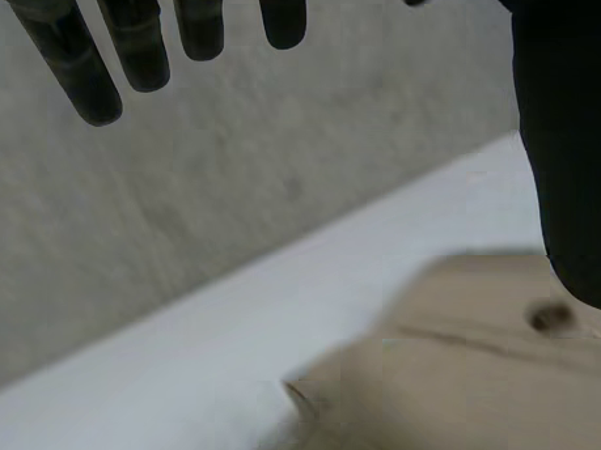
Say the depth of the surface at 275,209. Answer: 70.7 centimeters
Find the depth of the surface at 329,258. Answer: 60.7 centimeters
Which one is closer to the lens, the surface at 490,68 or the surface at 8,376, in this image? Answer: the surface at 8,376
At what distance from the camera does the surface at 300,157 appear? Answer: 71.9 centimeters
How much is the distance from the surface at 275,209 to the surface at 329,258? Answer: 13.5 centimeters
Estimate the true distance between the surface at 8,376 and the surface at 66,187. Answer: 22.3 centimeters
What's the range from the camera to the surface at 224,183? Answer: 67.2 centimeters
